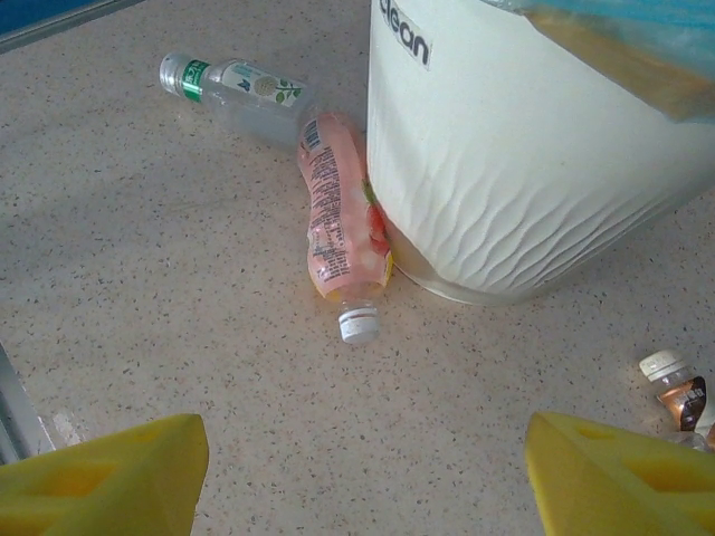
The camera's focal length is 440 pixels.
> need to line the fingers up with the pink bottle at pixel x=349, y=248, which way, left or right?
Left
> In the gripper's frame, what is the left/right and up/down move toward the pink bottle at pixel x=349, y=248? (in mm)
10 mm to the left, 60 mm down
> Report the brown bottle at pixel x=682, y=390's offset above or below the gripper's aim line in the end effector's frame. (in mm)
163 mm down
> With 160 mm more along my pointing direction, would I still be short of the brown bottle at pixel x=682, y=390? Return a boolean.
True
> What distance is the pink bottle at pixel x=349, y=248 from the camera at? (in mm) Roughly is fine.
336 mm
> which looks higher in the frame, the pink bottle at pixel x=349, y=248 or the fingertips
The pink bottle at pixel x=349, y=248
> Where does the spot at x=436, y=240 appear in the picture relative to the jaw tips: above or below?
Above
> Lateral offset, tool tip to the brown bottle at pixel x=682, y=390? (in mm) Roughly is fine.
254 mm to the right
